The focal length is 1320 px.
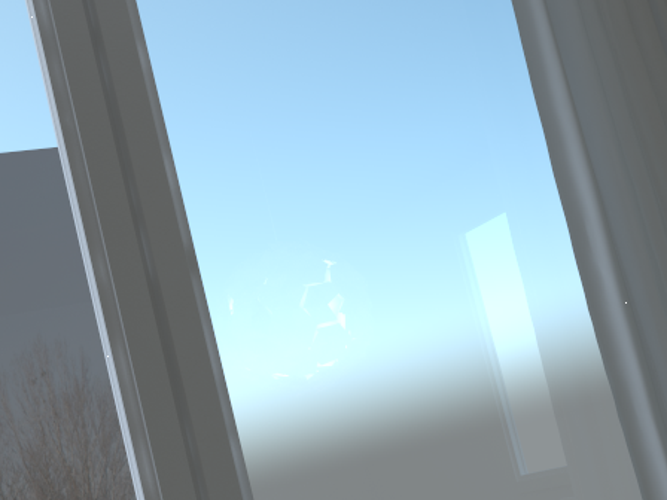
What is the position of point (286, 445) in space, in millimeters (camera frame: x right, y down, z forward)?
(-93, 397, 2692)

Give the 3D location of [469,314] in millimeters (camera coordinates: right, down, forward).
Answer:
(305, 145, 2938)

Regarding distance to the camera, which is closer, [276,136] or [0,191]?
[0,191]

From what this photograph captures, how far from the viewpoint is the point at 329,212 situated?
2864mm

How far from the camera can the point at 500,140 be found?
3.09 metres

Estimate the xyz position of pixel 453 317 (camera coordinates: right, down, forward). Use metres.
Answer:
(0.27, 0.15, 2.92)

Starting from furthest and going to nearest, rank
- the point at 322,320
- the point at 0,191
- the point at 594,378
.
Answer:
the point at 594,378, the point at 322,320, the point at 0,191

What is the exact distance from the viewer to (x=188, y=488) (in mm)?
2556

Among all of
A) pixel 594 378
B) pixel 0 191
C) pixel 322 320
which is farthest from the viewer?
pixel 594 378

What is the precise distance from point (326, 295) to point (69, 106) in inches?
25.4

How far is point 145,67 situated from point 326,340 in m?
0.67

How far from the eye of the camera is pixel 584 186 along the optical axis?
2.97 metres

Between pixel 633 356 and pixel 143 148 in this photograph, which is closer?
pixel 143 148

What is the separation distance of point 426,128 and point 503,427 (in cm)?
70

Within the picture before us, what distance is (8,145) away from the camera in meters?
2.62

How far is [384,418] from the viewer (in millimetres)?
2791

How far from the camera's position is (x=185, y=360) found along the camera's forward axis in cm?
262

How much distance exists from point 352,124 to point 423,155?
18 centimetres

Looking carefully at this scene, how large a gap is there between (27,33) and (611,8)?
1340 millimetres

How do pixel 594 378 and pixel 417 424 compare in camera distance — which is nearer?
pixel 417 424

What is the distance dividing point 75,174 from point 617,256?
1187 mm

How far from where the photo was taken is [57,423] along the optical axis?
99.5 inches

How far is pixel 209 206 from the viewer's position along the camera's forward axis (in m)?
2.76
